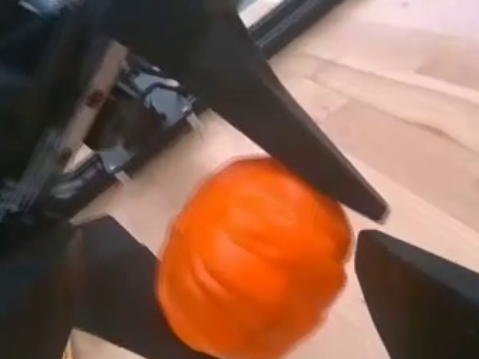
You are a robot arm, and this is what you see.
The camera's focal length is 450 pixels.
### Need depth of the pumpkin @ <250, 262> from the camera. Use inches.
The depth of the pumpkin @ <250, 262> is 4.1 inches.

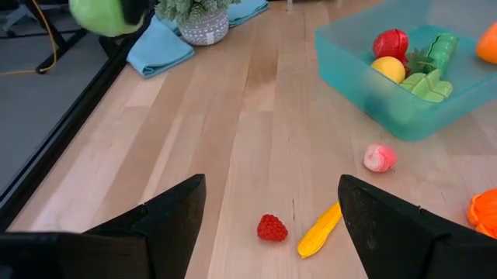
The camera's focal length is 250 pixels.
### Need depth of the red strawberry @ <271, 228> from the camera. Use inches.
The depth of the red strawberry @ <271, 228> is 8.7 inches.

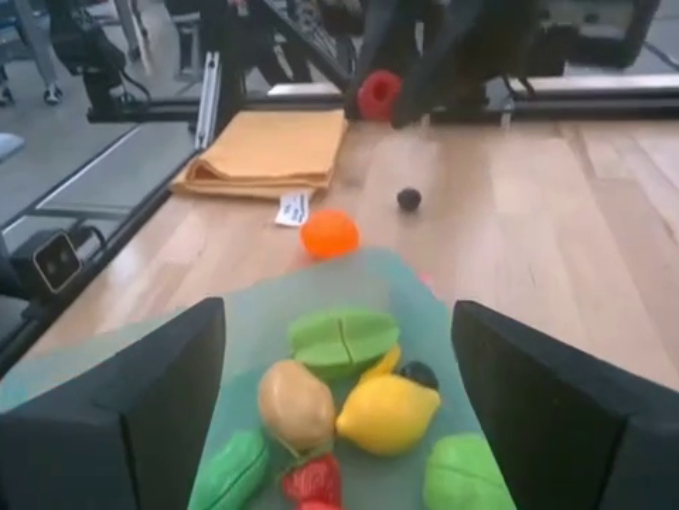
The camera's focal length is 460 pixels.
### Need depth of the lemon @ <386, 411> from the camera. Use inches.
The depth of the lemon @ <386, 411> is 9.8 inches.

